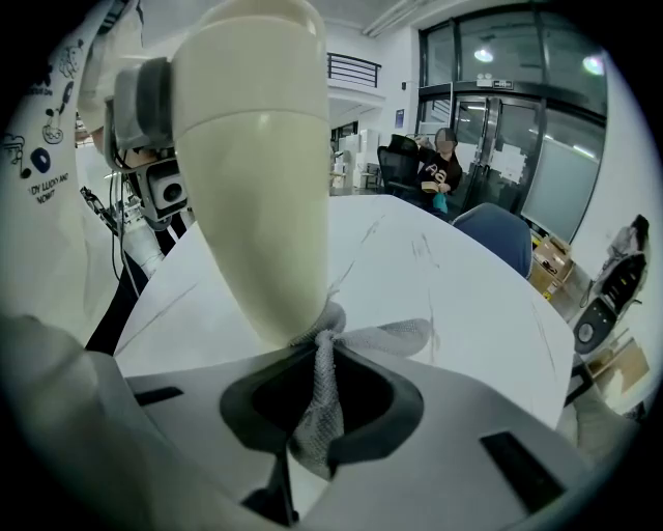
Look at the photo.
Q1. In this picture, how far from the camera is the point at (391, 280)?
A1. ~20.5 cm

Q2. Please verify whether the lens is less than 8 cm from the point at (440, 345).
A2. no

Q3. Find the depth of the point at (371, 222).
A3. ~35.5 cm

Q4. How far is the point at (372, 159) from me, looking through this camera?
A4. ~354.3 cm

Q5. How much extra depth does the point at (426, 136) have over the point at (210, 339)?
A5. ~207.2 cm

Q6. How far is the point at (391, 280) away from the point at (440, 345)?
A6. ~10.2 cm

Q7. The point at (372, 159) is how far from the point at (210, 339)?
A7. ~468.4 cm

